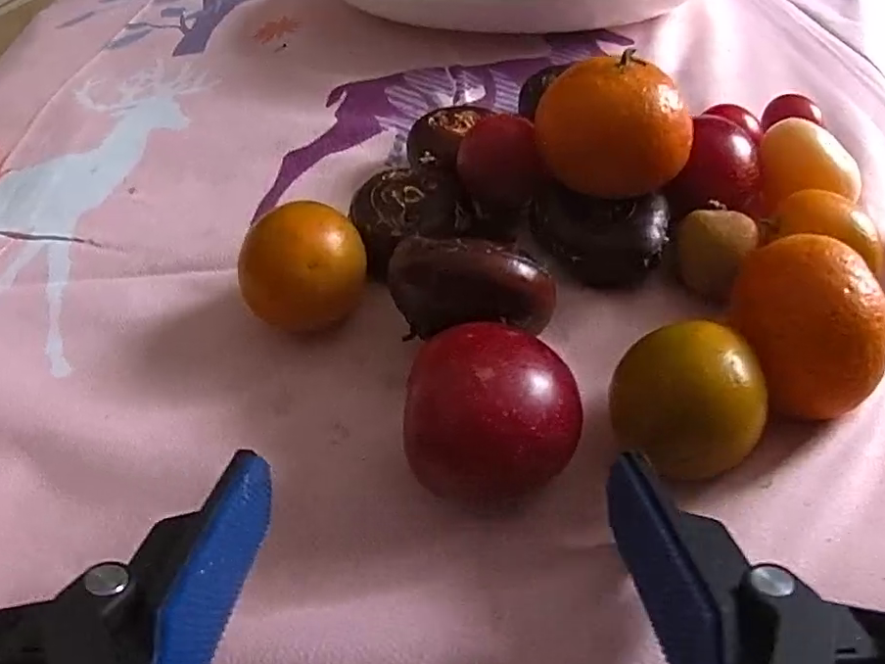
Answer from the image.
Q: Seen from the wrist camera, is moving the big orange @ (807, 304) toward the red fruit @ (491, 418) a move to the right or to the left?
[A] right
[B] left
A: [B]
Q: Does the red fruit @ (491, 418) stay within the width that fits between gripper fingers opened to 9 centimetres?
[A] No
[B] Yes
A: [B]
Q: In the image, is the big orange @ (807, 304) down or up with respect to the red fruit @ (491, 418)?
[A] down
[B] up
A: [B]
